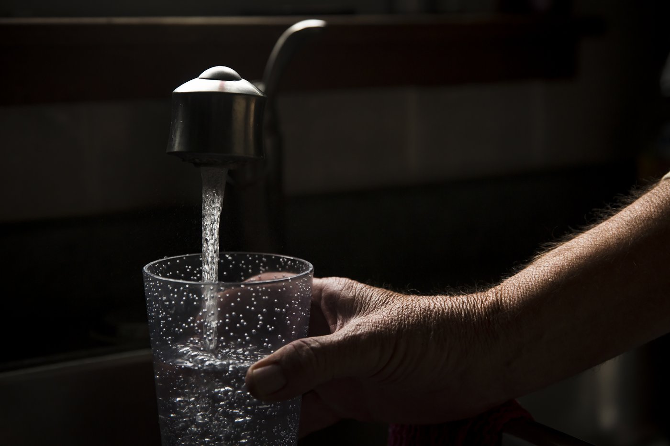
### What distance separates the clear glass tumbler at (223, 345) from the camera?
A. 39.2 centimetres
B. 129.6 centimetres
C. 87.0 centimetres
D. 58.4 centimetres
D

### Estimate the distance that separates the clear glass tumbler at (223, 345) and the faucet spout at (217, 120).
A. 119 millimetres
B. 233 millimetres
A

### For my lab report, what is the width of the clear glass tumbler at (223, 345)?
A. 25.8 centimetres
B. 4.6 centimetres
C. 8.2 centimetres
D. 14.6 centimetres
C

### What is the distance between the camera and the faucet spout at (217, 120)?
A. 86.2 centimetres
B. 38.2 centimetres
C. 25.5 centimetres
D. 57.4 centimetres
D

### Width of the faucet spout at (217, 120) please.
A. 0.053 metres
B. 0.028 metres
A

